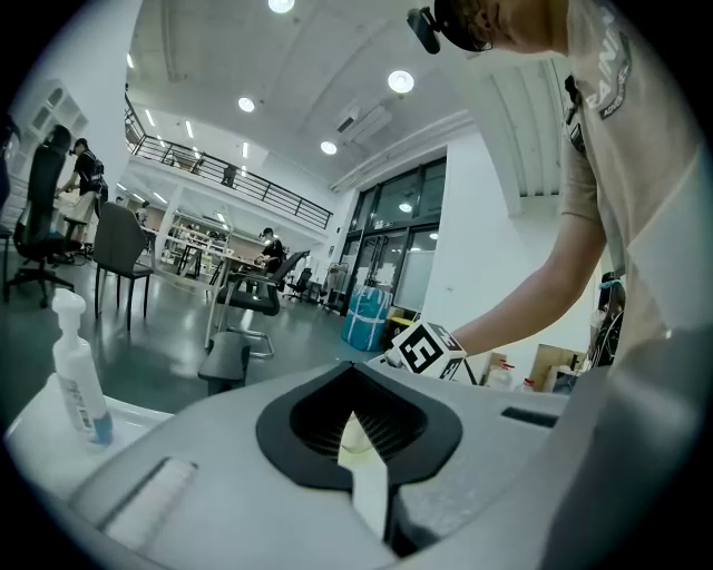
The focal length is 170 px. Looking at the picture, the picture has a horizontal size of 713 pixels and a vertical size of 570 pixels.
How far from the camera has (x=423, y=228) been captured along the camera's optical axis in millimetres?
3573

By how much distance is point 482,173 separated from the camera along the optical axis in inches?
89.97

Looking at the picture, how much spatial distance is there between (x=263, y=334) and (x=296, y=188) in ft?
19.864

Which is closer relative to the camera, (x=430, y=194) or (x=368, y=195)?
(x=430, y=194)

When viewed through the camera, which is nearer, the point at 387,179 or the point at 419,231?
the point at 419,231

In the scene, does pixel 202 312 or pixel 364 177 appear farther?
pixel 364 177

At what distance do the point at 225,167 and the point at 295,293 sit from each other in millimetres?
5468

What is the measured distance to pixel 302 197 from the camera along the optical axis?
19.707 ft

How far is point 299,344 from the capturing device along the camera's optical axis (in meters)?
1.934

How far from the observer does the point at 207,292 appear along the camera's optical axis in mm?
2583

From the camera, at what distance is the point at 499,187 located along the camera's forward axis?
203.4cm

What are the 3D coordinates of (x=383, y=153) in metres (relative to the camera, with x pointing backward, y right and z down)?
(-4.219, 0.877, -3.783)

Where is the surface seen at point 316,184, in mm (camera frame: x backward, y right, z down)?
(-6318, -1534, -4016)

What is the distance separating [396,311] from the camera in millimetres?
3051

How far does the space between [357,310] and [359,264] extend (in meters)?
2.737

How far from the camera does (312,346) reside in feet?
6.507

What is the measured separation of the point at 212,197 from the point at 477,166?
6999 millimetres
